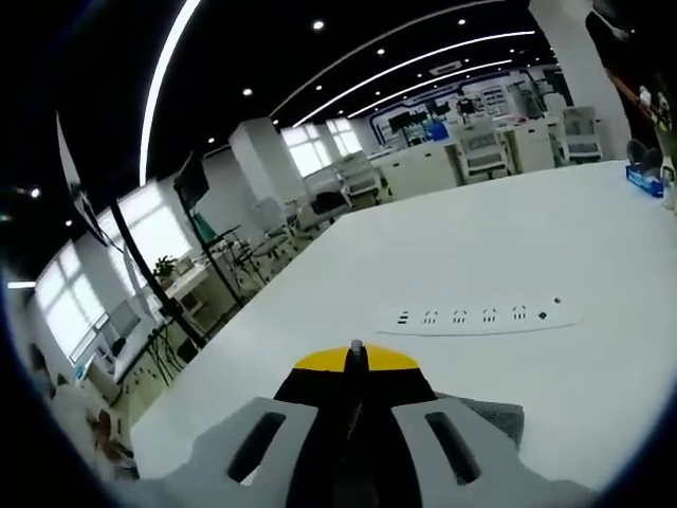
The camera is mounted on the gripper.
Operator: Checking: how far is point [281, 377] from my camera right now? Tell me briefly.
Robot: Close to 1.0 feet.
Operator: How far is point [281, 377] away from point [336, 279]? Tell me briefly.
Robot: Around 0.9 feet, point to point.
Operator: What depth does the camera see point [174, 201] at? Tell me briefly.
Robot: Point [174, 201] sits about 11.7 feet away.
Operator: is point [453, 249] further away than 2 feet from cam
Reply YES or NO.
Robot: NO.
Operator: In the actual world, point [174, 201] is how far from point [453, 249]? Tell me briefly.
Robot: The distance is about 16.6 feet.
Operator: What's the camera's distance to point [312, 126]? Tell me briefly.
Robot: Its depth is about 18.6 feet.
